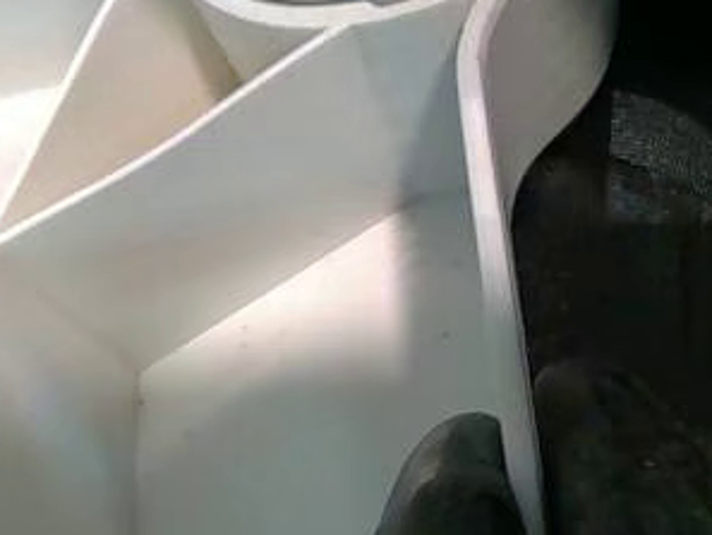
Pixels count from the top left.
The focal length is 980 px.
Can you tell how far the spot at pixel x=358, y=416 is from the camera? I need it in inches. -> 5.4 inches
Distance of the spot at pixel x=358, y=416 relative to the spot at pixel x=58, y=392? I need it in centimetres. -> 4.3 centimetres
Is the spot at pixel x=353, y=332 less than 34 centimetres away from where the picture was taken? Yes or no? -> yes
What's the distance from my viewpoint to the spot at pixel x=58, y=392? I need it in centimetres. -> 14.0 centimetres
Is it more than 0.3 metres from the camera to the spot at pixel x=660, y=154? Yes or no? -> no
